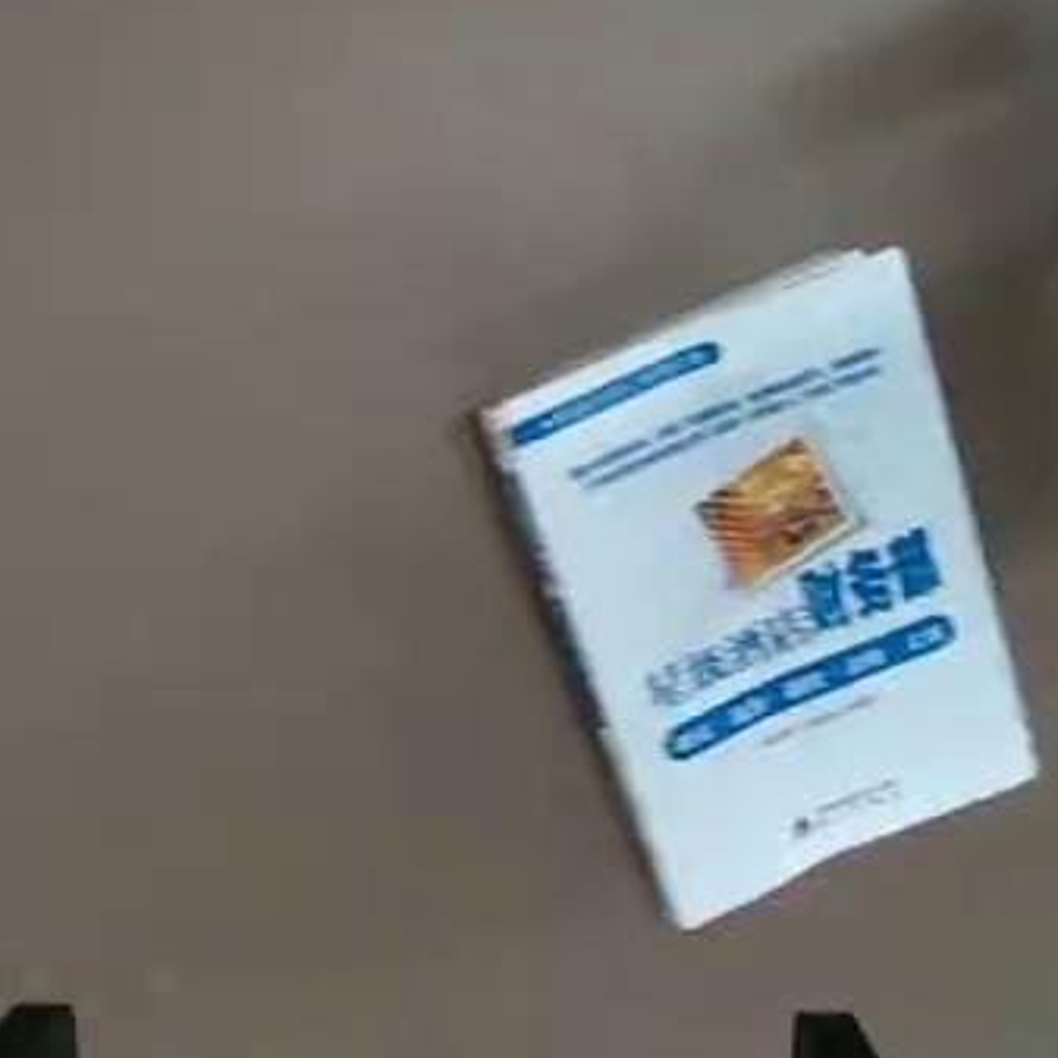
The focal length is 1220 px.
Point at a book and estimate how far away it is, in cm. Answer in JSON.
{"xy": [736, 488], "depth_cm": 48.7}
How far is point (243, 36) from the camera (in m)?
0.41
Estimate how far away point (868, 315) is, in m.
0.49
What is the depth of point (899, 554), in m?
0.51
